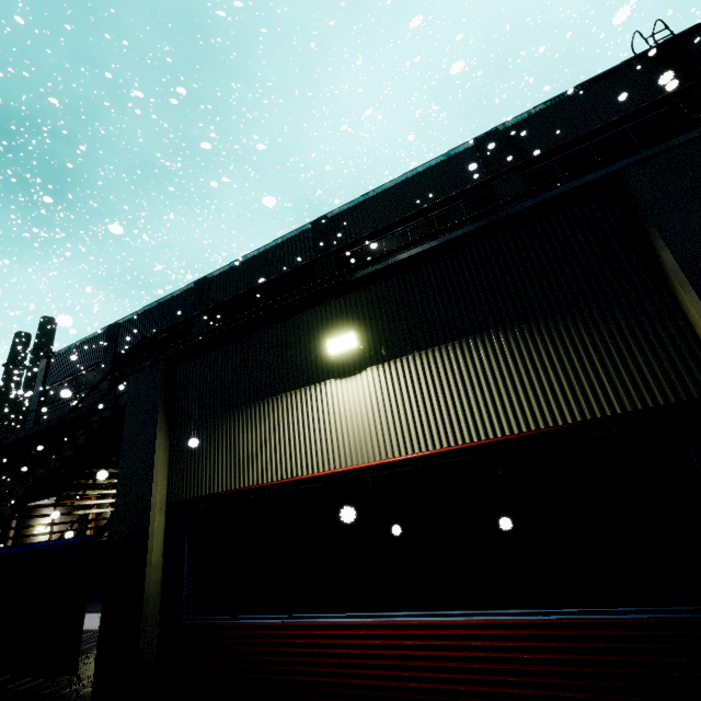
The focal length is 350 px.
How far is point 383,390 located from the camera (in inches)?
175

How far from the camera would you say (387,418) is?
4320 mm

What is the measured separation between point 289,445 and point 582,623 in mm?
3525

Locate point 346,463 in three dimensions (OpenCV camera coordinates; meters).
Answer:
(-0.05, 1.42, 4.39)

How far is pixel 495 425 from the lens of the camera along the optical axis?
3.75 metres

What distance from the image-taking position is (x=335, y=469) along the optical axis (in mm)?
4430

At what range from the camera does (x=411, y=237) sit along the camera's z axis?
14.8 m

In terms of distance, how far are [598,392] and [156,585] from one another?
6248mm

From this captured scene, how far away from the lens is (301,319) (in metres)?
5.43

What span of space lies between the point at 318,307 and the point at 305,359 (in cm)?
84

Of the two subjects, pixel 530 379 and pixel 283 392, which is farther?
pixel 283 392

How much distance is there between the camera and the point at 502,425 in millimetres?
3719

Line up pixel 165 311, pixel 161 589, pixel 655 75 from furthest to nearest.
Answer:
pixel 165 311 > pixel 655 75 > pixel 161 589

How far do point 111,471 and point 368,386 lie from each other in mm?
7821

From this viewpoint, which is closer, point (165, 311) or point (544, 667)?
point (544, 667)

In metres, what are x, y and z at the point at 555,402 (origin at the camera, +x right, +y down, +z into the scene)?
(2.09, 0.53, 3.56)

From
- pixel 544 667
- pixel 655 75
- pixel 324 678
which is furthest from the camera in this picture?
pixel 655 75

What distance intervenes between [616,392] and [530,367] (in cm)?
76

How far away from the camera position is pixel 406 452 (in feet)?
13.4

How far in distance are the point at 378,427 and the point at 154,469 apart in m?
3.82

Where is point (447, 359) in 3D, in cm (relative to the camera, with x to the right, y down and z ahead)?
(116, 11, 420)

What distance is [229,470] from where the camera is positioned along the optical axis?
5.20 meters
